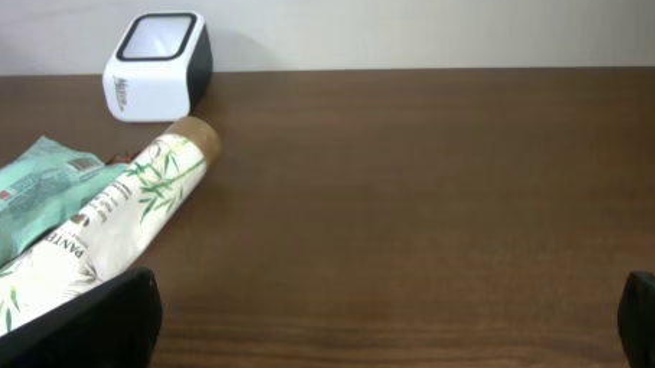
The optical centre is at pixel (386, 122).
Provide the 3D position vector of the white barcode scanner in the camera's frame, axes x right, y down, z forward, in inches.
(-9.5, -2.2, 19.4)
